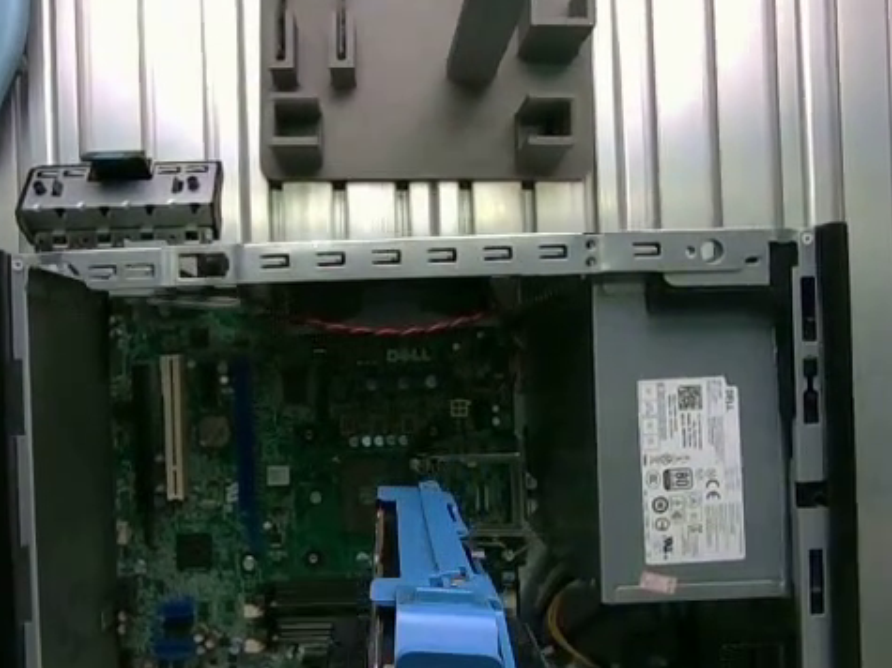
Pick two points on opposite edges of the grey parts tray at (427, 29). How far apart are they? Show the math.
Real size ≈ 19.4 cm
Edge pixels: (263, 41), (588, 41)
Size in pixels = 588 - 263 = 325 px
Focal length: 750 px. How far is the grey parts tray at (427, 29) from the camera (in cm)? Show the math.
Distance from the camera = focal length * real size / size in pixels = 750 * 19.4 / 325 = 44.8 cm
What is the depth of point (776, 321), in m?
0.309
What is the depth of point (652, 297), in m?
0.310
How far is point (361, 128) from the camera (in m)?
0.462
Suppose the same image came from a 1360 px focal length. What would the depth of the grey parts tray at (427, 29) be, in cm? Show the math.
Distance from the camera = focal length * real size / size in pixels = 1360 * 19.4 / 325 = 81.2 cm
